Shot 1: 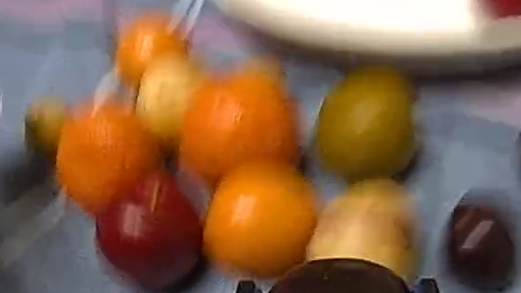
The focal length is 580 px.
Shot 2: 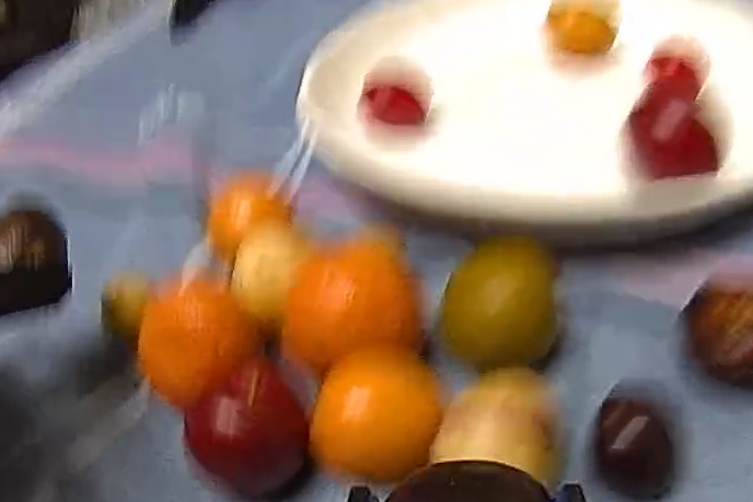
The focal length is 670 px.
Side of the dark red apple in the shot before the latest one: left.
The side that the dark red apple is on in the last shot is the left.
